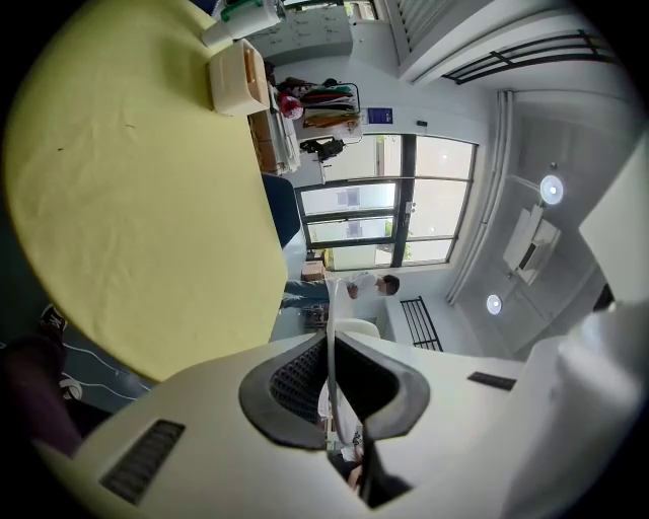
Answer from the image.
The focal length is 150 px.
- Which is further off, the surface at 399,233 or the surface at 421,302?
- the surface at 421,302
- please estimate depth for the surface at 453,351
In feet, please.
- approx. 11 feet
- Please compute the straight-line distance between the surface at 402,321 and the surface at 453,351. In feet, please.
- approx. 6 feet
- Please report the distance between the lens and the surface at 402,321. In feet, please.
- approx. 14 feet
